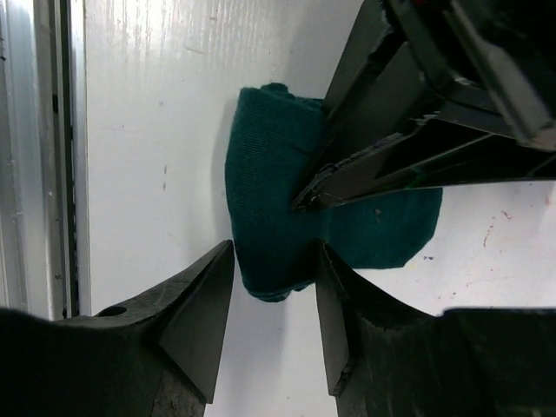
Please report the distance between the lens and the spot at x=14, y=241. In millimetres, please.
approximately 154 millimetres

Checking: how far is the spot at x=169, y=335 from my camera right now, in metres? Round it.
approximately 0.07 metres

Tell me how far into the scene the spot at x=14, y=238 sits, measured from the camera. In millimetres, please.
approximately 153 millimetres

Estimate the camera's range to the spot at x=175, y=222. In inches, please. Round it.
approximately 7 inches

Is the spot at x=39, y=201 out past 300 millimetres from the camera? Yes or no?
no

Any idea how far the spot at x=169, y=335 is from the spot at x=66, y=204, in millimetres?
approximately 117 millimetres

